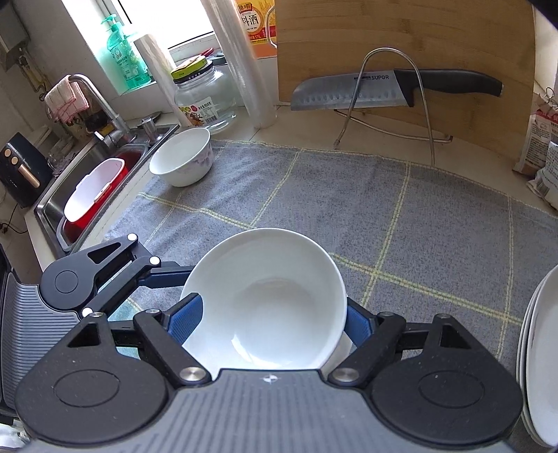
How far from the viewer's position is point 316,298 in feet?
0.466

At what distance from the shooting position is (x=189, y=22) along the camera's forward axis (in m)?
0.514

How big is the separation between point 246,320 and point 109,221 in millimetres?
415

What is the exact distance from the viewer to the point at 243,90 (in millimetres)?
384

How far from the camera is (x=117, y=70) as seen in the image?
61.6 cm

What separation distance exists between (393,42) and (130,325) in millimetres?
354

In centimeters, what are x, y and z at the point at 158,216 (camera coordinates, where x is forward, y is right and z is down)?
(37.8, -17.3, -3.2)

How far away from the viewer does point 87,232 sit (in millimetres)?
438

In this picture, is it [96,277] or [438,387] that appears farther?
[96,277]

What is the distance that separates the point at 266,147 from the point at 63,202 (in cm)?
91.0

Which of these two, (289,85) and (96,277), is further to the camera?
(289,85)

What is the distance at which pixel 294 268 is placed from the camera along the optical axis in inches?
6.03

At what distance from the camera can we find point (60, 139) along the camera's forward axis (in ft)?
3.123

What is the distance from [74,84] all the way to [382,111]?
75.6 cm

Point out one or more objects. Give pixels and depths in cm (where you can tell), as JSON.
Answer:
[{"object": "grey checked towel", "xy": [419, 209], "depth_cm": 25.4}, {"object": "cutting board", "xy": [401, 42], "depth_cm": 20.9}, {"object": "smaller bowl", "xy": [181, 160]}, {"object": "sink", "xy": [87, 164], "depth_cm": 83.7}, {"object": "glass jar", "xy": [206, 101]}, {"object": "knife", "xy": [349, 94], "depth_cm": 29.0}]

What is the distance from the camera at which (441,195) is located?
0.835 feet

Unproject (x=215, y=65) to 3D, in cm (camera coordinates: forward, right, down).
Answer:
(44.9, -11.5, -36.1)

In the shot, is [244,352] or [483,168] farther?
[483,168]
